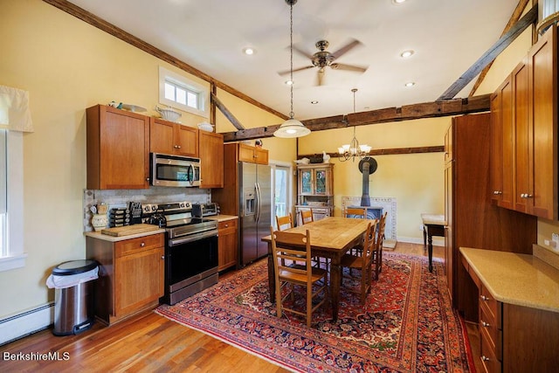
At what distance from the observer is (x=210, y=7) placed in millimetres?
2646

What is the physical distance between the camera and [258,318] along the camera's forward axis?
261 centimetres

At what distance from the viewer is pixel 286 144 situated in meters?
6.92

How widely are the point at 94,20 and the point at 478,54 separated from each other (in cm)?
507

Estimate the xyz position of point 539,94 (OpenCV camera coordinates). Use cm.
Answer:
(164, -58, 153)

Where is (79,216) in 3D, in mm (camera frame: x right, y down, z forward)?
(-2255, 334, 2732)

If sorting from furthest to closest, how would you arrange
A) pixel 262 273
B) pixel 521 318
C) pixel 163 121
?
pixel 262 273 > pixel 163 121 > pixel 521 318

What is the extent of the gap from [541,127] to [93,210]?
4049 mm

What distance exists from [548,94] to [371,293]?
2640mm

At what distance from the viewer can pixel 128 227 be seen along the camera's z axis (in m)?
2.82

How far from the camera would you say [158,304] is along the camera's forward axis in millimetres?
2938

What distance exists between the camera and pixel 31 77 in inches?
94.2

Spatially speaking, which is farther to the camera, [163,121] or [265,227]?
[265,227]

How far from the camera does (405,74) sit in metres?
4.19

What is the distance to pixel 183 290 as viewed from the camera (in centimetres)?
307

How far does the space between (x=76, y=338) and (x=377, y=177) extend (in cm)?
627

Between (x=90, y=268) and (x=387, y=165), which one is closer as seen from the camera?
(x=90, y=268)

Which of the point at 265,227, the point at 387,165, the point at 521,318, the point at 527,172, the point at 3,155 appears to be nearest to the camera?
the point at 521,318

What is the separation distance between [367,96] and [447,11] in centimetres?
253

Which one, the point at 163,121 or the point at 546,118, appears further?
the point at 163,121

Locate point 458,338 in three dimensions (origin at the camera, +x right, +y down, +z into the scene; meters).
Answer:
(1.65, 1.40, 2.24)

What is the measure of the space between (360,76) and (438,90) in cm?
188

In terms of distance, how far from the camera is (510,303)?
139cm
